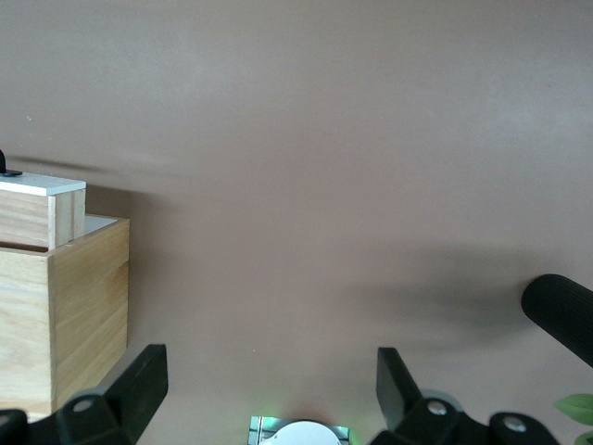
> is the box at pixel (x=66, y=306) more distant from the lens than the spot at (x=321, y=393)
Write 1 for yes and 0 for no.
0
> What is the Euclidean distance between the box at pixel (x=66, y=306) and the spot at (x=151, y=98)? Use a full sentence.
The distance separating the box at pixel (x=66, y=306) and the spot at (x=151, y=98) is roughly 12.8 in.
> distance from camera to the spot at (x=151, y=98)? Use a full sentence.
Relative to the camera, the spot at (x=151, y=98) sits at a depth of 22.0 in.
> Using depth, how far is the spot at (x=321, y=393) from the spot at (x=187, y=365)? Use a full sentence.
The spot at (x=321, y=393) and the spot at (x=187, y=365) are 10.3 in apart.
